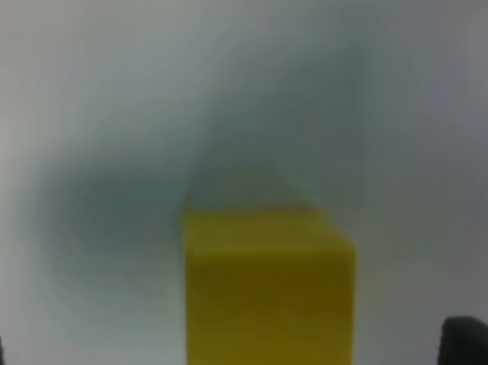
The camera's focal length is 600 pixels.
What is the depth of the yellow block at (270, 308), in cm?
14.0
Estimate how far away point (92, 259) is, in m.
0.174
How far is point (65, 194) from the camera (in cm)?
16.9
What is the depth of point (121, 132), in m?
0.167
